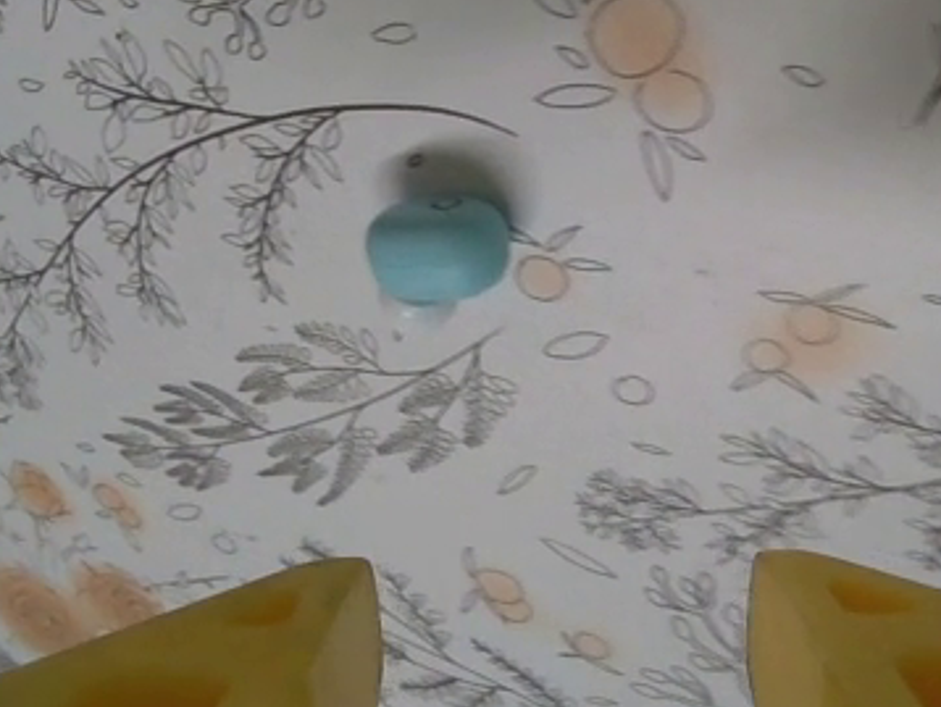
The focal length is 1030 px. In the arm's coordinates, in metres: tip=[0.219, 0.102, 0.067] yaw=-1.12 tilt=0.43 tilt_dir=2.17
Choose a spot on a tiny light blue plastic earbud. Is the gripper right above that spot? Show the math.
Tiny light blue plastic earbud: pixel (435, 248)
Going straight down, the gripper lands at: (734, 277)
Error right in the image ≈ -0.039 m
Error up in the image ≈ 0.004 m
Image right, in the arm's axes = (cos(yaw), sin(yaw)) = (cos(-1.12), sin(-1.12)) = (0.436, -0.900)
Image up, in the arm's axes = (-sin(yaw), cos(yaw)) = (0.900, 0.436)
Move = error right × image right + error up × image up = -0.039 × (0.436, -0.900) + 0.004 × (0.900, 0.436) = (-0.013, 0.037) m
Target = tip + move = (0.219, 0.102) + (-0.013, 0.037) = (0.206, 0.139) m
Distance to move = √((-0.013)² + 0.037²) = 0.039 m
Lined up (within 0.02 m)? 0.039 ≥ 0.02, so no
